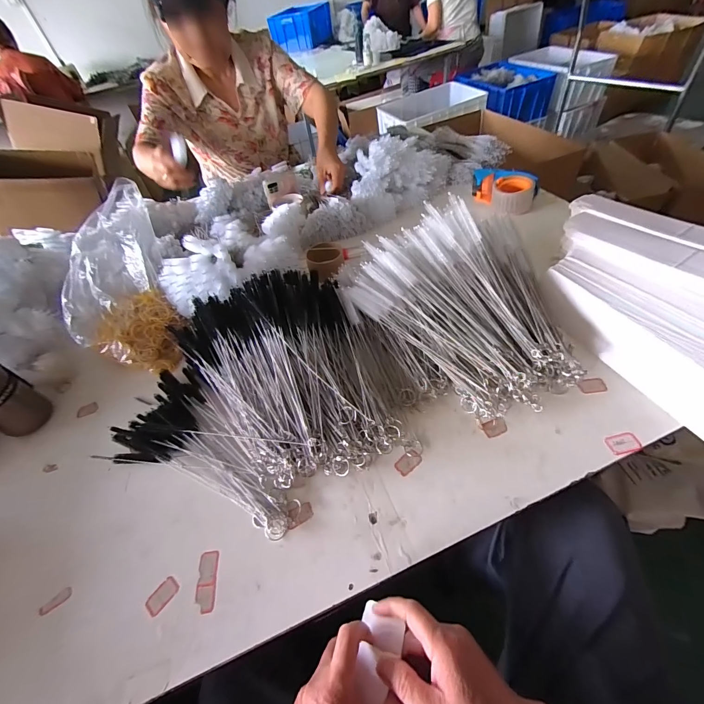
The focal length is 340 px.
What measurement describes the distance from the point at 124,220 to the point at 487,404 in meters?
0.654

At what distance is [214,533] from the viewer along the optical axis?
439 mm

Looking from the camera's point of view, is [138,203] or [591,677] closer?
[591,677]

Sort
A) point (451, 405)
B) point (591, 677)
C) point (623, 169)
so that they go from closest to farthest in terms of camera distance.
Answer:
point (591, 677)
point (451, 405)
point (623, 169)

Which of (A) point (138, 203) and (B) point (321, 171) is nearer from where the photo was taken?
(A) point (138, 203)

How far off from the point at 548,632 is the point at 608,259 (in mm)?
530

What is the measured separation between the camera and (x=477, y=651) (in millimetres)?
304

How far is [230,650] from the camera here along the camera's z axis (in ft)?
1.165

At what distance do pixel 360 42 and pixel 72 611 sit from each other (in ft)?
8.388

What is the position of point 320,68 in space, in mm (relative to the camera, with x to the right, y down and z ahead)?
(-205, -1850, 2215)

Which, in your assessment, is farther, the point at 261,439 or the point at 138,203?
the point at 138,203

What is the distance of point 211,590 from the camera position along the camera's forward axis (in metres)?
0.395

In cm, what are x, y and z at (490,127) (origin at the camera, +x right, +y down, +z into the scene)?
(58.5, -94.6, 142.7)

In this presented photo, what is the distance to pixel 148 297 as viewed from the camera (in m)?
0.620

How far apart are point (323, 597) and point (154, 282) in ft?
1.845

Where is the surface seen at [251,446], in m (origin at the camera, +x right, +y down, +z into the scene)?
(-0.136, 0.128, 0.458)

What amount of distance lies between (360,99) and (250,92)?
1.671 meters

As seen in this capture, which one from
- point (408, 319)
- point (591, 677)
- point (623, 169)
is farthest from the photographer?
point (623, 169)

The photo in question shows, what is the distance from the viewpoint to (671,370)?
44.4 centimetres

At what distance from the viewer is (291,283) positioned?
568 millimetres

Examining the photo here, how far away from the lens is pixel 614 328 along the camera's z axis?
49.5cm

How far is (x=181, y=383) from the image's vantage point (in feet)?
1.880

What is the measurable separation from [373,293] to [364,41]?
2039 mm
